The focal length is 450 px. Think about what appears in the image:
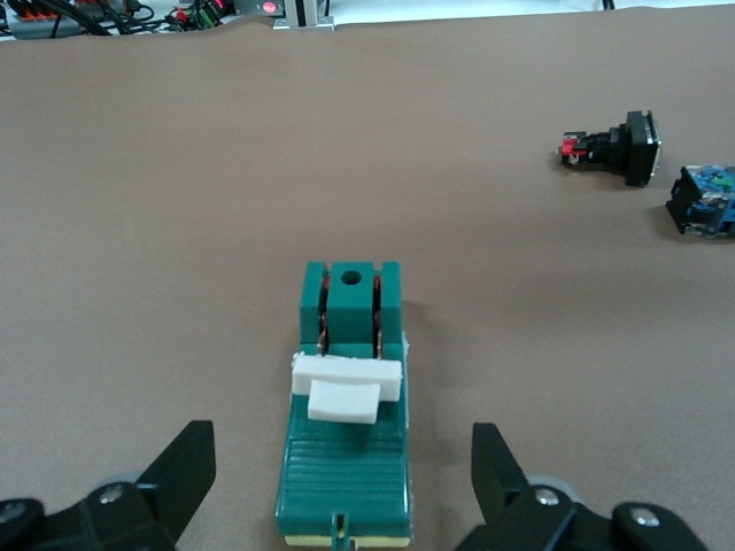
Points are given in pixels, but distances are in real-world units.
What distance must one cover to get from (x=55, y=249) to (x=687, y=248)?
1.273 feet

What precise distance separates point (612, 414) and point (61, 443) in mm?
234

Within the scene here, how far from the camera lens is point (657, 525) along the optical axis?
3.66 inches

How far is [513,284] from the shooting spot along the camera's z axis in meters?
0.245

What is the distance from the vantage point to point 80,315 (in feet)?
0.783

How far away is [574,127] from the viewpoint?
0.374 meters

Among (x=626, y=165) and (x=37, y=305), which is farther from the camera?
(x=626, y=165)

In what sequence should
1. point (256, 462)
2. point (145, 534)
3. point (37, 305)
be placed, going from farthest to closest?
1. point (37, 305)
2. point (256, 462)
3. point (145, 534)

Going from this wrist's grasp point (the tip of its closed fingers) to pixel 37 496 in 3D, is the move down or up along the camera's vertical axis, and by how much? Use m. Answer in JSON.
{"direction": "down", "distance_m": 0.021}

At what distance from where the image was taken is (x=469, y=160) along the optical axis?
1.120 ft

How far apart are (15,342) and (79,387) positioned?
53 millimetres

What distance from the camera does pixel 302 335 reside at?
17.7cm

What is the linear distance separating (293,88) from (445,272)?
30.1cm

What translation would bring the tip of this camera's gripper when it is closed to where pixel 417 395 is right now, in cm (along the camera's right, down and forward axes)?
(3.1, -1.1, 3.3)

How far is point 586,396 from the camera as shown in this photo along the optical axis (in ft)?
0.638

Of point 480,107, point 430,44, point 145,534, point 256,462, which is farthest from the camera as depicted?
point 430,44

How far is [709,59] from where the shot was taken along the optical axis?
469 millimetres

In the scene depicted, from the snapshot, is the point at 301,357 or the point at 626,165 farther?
the point at 626,165

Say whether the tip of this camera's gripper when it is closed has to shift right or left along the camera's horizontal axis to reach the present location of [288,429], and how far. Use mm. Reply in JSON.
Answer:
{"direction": "left", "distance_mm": 18}

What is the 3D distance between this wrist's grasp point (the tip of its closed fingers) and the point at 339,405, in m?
0.029

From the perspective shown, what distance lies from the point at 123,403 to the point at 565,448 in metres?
0.192

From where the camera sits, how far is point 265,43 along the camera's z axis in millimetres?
561

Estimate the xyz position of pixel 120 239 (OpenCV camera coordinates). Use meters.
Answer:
(-0.162, -0.027, 0.285)

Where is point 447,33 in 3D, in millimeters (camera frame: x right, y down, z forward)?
(97, -315, 564)

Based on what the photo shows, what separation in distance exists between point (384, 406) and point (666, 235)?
22.1 cm

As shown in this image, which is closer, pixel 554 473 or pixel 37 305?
pixel 554 473

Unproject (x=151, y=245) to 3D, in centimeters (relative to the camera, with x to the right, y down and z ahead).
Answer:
(-13.9, -2.2, 28.0)
